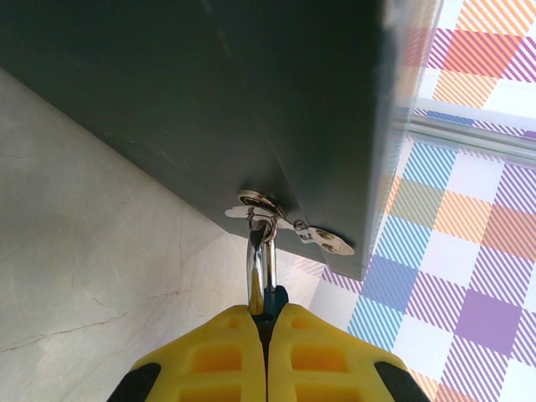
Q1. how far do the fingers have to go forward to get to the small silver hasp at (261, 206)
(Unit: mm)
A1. about 15 mm

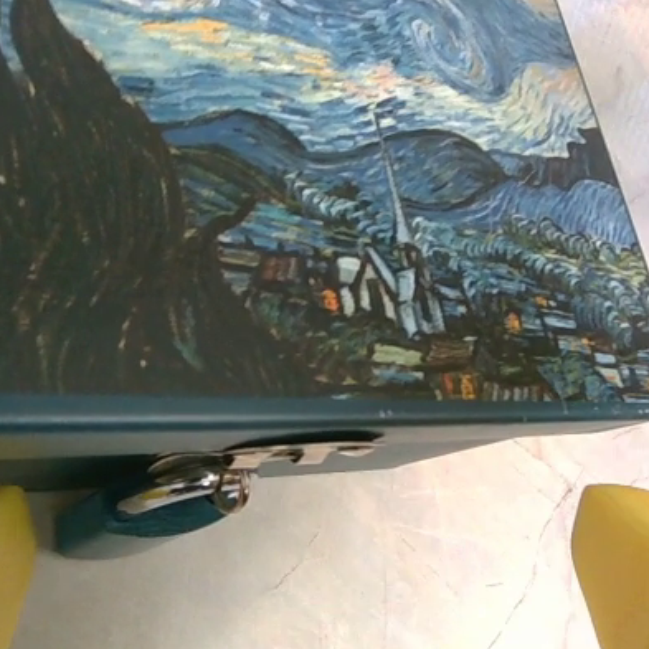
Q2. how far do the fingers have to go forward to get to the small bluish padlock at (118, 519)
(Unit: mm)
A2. about 10 mm

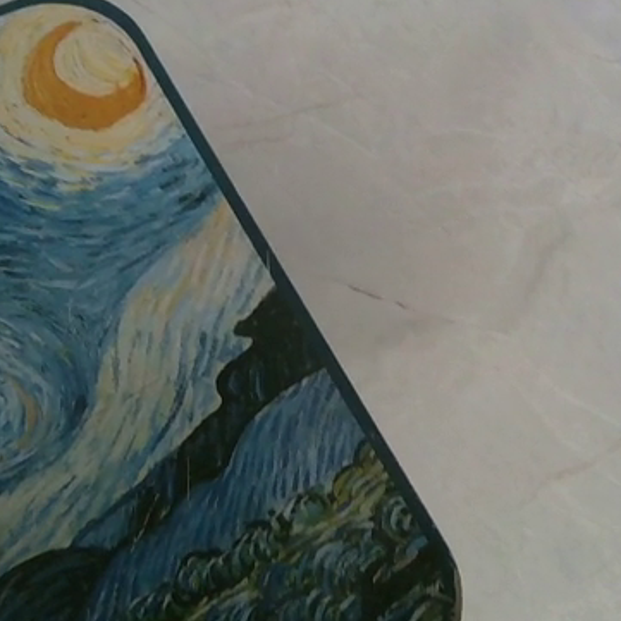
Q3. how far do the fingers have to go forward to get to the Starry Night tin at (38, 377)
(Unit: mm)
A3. about 22 mm

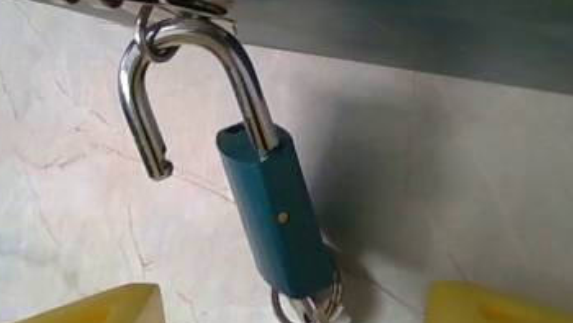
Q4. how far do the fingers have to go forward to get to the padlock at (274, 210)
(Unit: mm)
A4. about 10 mm

